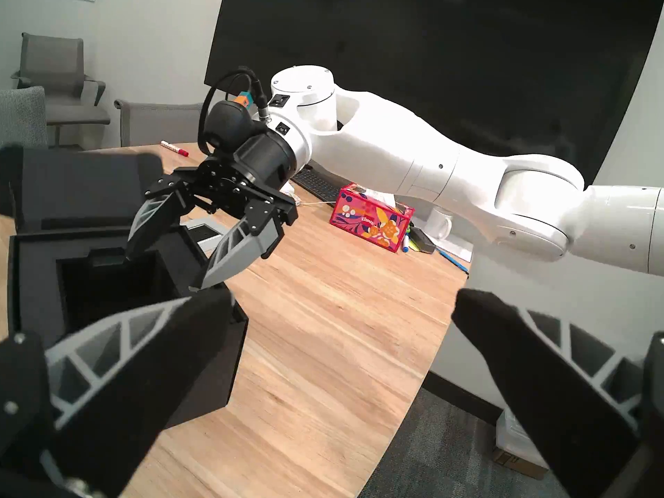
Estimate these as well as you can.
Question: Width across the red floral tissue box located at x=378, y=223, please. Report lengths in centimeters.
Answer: Maybe 12.4 cm.

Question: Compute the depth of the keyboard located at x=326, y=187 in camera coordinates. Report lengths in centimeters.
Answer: Depth: 134.1 cm.

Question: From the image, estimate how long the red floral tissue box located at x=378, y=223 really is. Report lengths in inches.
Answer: Around 8.9 in, longest side.

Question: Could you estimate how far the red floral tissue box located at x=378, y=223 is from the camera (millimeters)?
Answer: It's about 1009 mm away.

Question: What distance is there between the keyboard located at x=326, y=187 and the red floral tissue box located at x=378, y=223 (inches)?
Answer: Roughly 15.6 in in a straight line.

